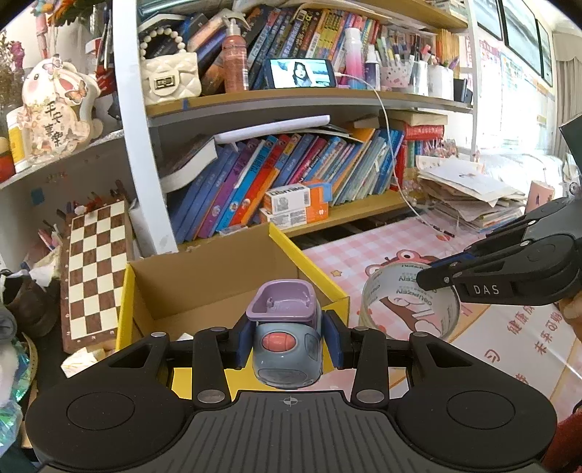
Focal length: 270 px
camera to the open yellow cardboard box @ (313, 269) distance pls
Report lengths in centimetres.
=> 31.7cm
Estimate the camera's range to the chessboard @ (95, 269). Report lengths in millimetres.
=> 370mm
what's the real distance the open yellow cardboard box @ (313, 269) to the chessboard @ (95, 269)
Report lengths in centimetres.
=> 36.1cm
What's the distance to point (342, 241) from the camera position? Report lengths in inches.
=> 23.6in
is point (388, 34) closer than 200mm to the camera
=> no
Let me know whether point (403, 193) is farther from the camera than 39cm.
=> yes
